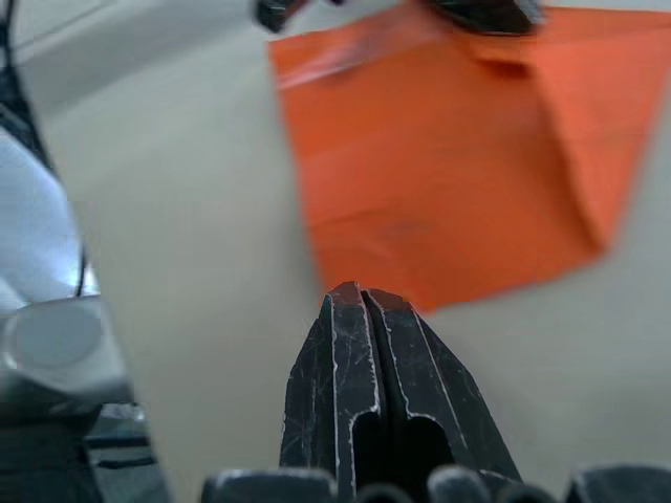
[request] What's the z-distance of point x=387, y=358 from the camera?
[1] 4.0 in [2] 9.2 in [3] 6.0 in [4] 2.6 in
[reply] 4
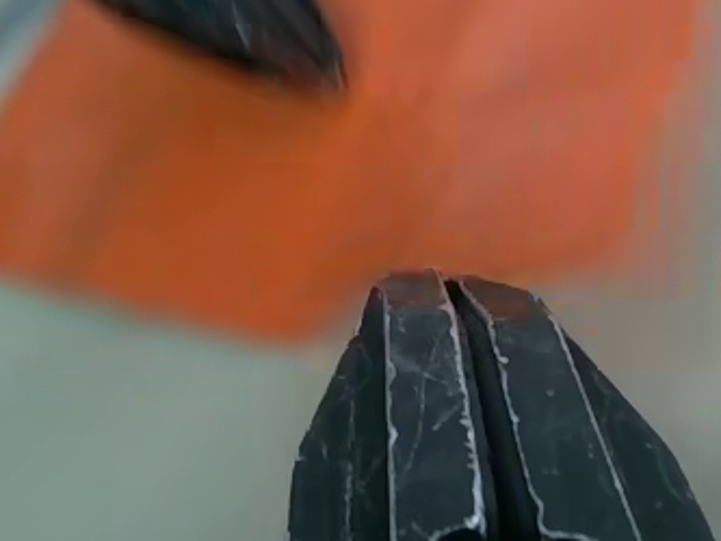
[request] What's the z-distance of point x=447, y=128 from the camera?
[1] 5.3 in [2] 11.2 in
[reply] 1
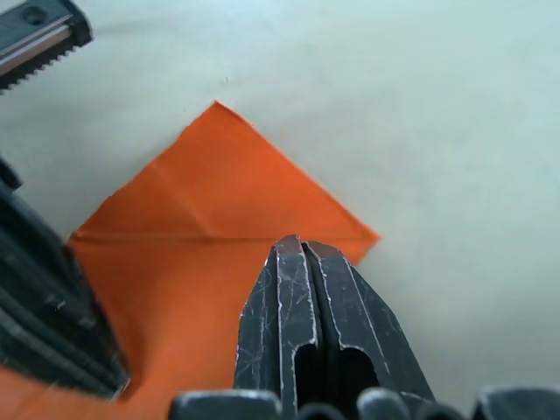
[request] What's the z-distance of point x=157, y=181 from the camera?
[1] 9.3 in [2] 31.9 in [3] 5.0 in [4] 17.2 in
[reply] 3
